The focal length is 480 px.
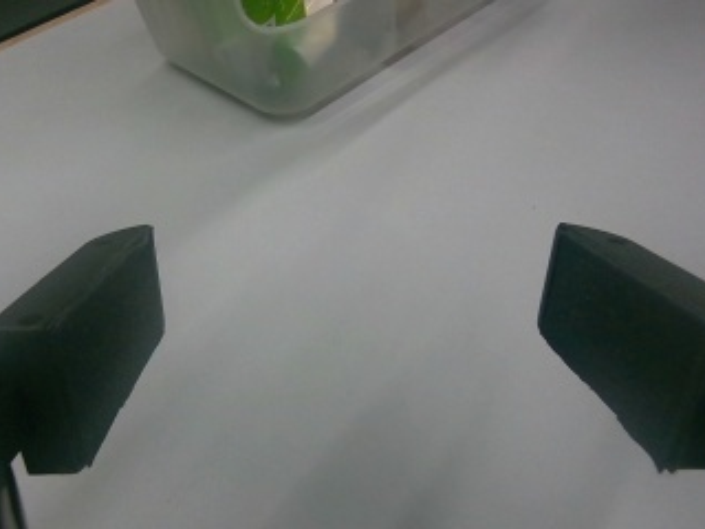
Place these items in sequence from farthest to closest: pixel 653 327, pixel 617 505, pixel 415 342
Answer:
pixel 415 342 > pixel 617 505 > pixel 653 327

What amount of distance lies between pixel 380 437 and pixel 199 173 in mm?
149

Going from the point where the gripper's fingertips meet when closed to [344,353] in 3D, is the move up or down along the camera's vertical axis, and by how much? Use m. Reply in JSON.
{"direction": "down", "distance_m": 0.023}

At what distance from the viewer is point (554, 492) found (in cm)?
12.8

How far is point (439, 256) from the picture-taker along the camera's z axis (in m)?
0.18

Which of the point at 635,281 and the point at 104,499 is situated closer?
the point at 635,281

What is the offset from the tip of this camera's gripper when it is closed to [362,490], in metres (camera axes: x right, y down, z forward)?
(0.000, 0.055, 0.016)

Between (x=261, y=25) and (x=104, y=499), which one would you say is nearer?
(x=104, y=499)

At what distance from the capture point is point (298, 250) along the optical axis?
18.9cm

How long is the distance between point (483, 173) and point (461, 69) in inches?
3.54

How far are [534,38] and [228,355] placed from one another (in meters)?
0.26

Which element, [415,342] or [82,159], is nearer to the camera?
[415,342]

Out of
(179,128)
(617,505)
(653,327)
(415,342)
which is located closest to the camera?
(653,327)

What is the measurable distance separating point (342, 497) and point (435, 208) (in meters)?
0.12

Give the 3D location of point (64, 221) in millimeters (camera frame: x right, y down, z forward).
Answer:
(-129, -19, 205)

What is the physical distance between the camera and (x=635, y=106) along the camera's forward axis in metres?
0.24

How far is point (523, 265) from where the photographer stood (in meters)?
0.18

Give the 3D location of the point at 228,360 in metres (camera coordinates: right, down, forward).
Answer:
(-0.042, 0.032, 0.156)

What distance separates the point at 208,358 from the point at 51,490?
0.06m

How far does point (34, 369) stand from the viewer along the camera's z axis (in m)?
0.07

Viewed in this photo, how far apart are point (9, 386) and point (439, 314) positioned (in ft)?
0.42

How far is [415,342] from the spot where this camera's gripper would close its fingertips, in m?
0.05

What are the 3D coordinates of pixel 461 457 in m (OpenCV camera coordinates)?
(0.030, 0.054, 0.135)

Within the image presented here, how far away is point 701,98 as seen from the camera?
245 mm

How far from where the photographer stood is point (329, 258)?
0.606 ft

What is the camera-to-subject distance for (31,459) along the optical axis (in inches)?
2.69

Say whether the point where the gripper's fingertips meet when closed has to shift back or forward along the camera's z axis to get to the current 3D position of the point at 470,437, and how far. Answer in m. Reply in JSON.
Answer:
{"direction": "forward", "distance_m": 0.025}
